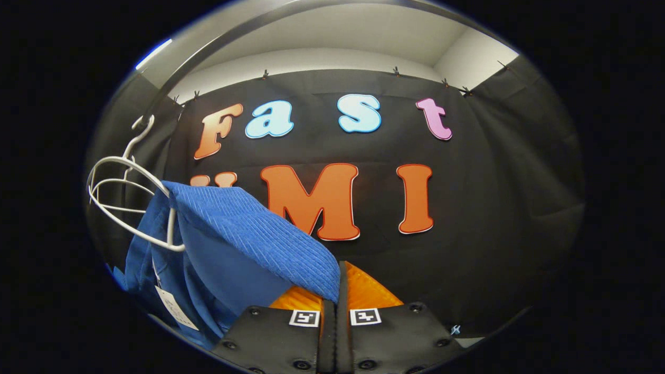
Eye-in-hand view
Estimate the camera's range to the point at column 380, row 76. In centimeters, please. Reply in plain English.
The distance from the camera to the point at column 380, row 76 is 81.1 centimeters.
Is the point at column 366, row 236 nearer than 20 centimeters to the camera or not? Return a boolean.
false
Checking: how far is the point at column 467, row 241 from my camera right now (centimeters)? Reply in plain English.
Along the camera's viewing axis, the point at column 467, row 241 is 56.2 centimeters out.
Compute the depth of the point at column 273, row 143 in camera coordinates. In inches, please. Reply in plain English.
Seen from the camera, the point at column 273, row 143 lies at a depth of 26.8 inches.
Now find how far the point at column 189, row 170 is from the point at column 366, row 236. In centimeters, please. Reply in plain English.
The segment joining the point at column 366, row 236 and the point at column 189, row 170 has a length of 94.3 centimeters.
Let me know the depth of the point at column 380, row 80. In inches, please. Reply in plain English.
The estimated depth of the point at column 380, row 80 from the camera is 31.3 inches.
